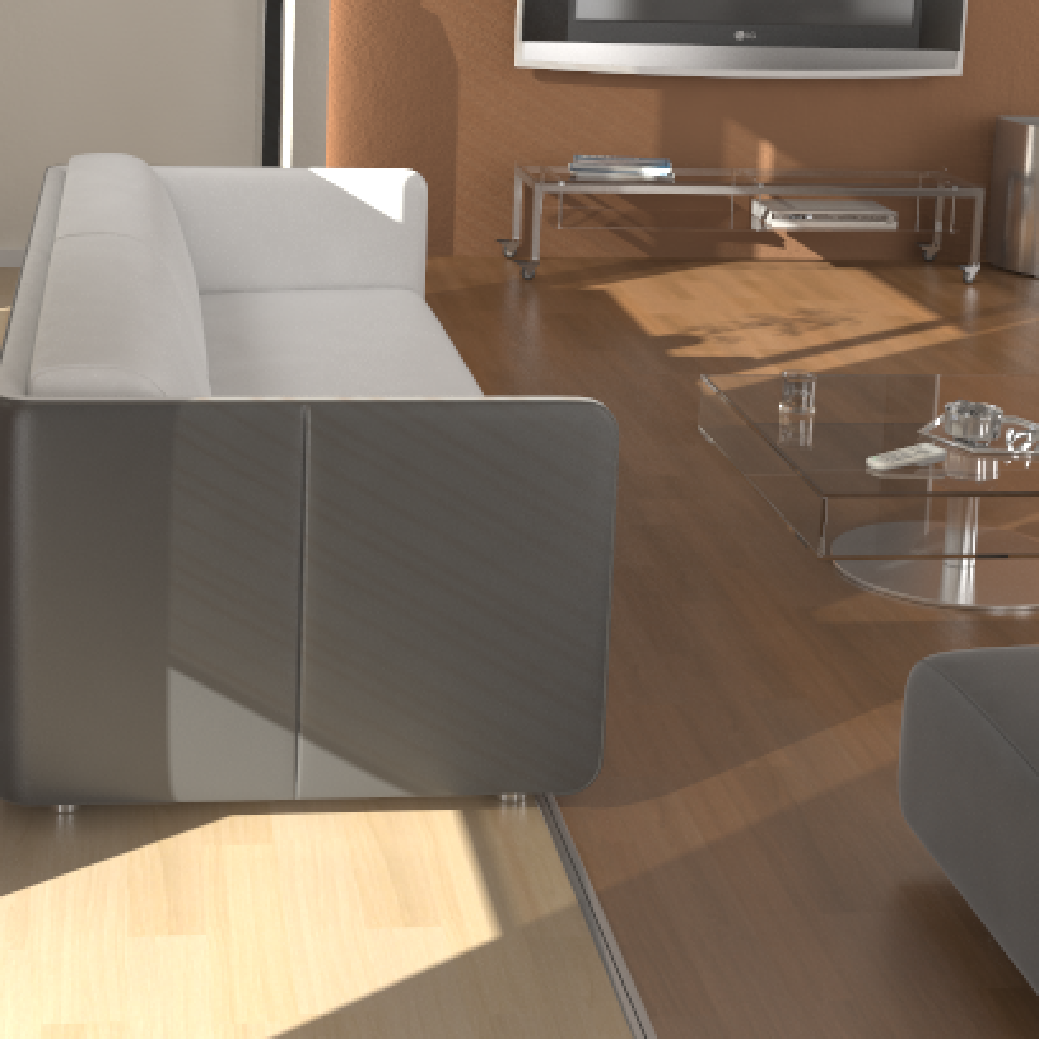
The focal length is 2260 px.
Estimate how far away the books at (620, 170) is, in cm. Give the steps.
Edges: (568, 167), (673, 171)
True size ~ 35.7 cm
Size in pixels = sqrt((673 - 568)**2 + (171 - 167)**2) = 105 px
Depth = focal length * true size / size in pixels = 2260 * 35.7 / 105 = 768.4 cm
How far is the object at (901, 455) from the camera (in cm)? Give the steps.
Edges: (865, 462), (946, 451)
True size ~ 15.7 cm
Size in pixels = sqrt((946 - 865)**2 + (462 - 451)**2) = 82 px
Depth = focal length * true size / size in pixels = 2260 * 15.7 / 82 = 432.7 cm
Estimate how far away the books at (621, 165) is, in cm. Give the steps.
Edges: (569, 165), (673, 169)
True size ~ 35.4 cm
Size in pixels = sqrt((673 - 569)**2 + (169 - 165)**2) = 104 px
Depth = focal length * true size / size in pixels = 2260 * 35.4 / 104 = 769.3 cm
